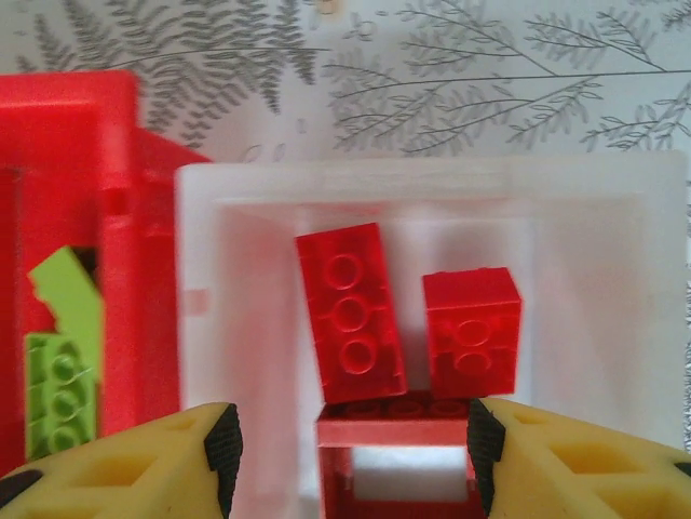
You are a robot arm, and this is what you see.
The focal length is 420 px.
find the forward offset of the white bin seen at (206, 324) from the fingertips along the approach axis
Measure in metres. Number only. 0.022
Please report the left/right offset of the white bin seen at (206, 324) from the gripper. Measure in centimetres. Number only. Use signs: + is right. -3.7
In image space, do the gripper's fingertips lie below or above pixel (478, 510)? above
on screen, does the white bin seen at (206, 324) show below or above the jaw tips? above
